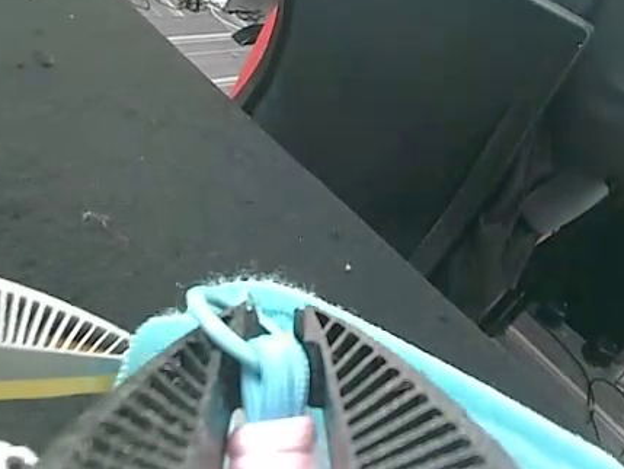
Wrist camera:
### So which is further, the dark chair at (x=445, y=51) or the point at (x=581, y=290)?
the point at (x=581, y=290)

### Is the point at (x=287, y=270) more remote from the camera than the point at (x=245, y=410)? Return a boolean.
true

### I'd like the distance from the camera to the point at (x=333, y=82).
81.0 cm

